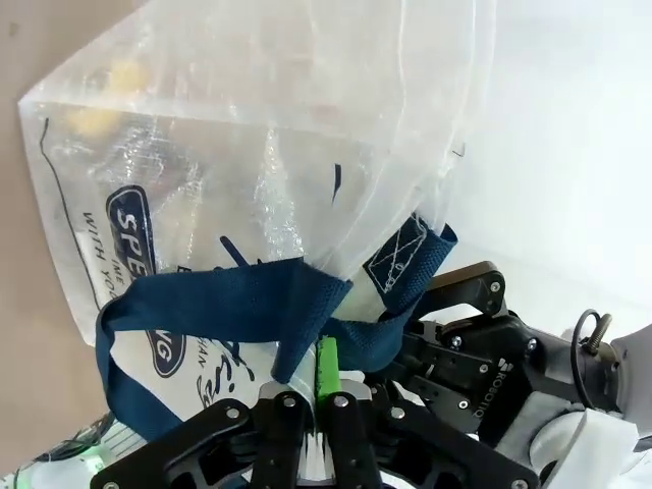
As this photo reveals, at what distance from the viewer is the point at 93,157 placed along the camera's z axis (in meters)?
0.238

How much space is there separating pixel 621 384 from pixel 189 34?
1.284 ft

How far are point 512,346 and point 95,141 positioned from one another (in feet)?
1.008

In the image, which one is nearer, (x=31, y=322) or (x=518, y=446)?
(x=518, y=446)

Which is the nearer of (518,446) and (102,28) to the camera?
(518,446)

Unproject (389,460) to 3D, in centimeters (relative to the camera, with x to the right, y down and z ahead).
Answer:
(2.2, 6.3, 9.8)

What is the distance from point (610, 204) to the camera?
0.643m

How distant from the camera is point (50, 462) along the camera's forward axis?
407mm

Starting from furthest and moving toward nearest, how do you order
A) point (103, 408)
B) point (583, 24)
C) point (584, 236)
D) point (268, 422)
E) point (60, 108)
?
point (584, 236) > point (583, 24) > point (103, 408) > point (60, 108) > point (268, 422)

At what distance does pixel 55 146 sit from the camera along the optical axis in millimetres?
230

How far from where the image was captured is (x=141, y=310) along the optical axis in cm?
15.1

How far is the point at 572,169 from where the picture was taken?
67.7cm

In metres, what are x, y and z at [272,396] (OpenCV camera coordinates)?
(-0.014, 0.045, 0.109)

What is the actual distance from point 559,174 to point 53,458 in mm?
1131

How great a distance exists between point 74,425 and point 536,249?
966 mm

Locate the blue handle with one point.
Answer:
[219,306]

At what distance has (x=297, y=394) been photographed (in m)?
0.105

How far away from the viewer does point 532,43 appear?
2.019 feet
